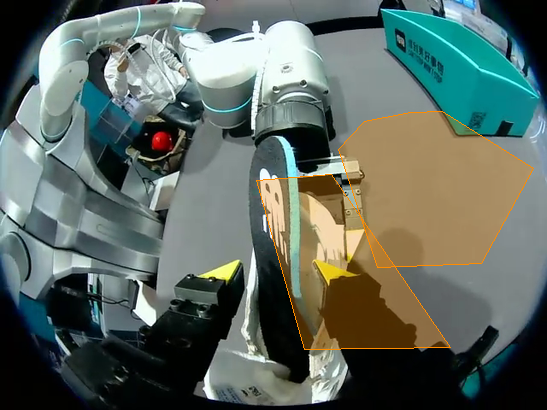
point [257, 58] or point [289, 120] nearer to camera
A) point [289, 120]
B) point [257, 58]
A
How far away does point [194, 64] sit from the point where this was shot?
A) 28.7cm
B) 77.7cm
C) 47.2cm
A
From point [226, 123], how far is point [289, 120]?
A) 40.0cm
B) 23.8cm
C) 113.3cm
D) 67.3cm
B
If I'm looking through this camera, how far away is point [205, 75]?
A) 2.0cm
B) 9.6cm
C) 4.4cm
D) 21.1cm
D
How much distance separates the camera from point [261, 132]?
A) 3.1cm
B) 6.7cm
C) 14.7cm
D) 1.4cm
C
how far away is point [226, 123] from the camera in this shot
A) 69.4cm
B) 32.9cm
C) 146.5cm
B
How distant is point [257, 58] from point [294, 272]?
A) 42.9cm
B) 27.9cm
B
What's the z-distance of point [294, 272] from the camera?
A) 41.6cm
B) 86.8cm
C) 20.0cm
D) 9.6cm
D
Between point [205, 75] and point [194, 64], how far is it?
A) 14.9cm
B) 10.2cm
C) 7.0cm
A
